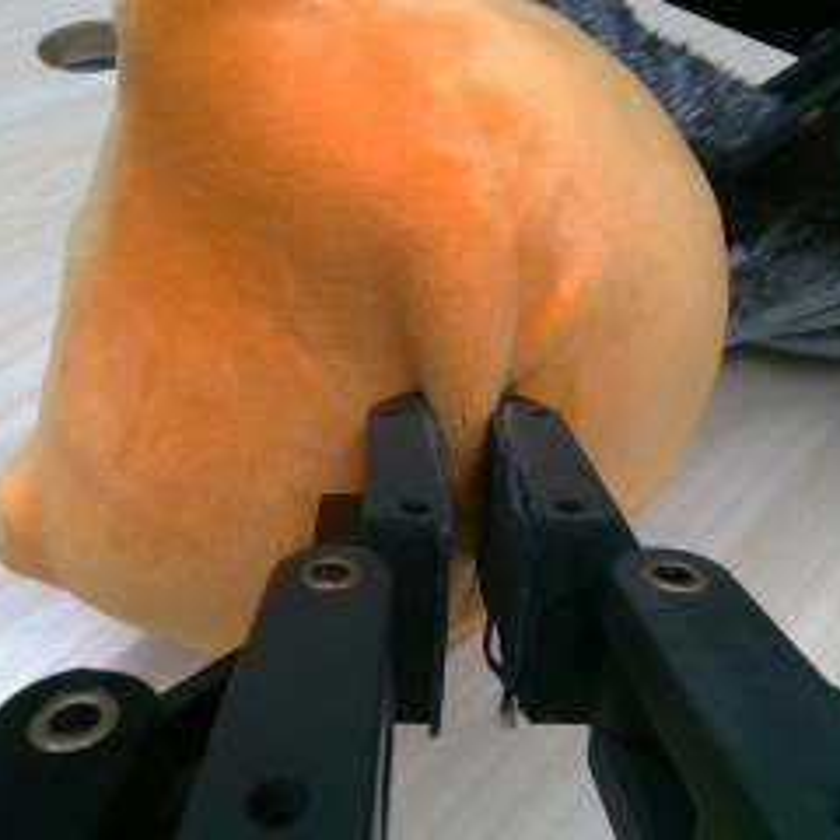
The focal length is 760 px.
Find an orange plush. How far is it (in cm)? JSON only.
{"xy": [400, 211], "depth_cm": 9.2}
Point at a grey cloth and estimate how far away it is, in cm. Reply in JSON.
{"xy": [838, 285], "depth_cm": 18.7}
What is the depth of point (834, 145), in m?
0.15
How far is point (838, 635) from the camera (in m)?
0.18
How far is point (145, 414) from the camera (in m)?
0.10
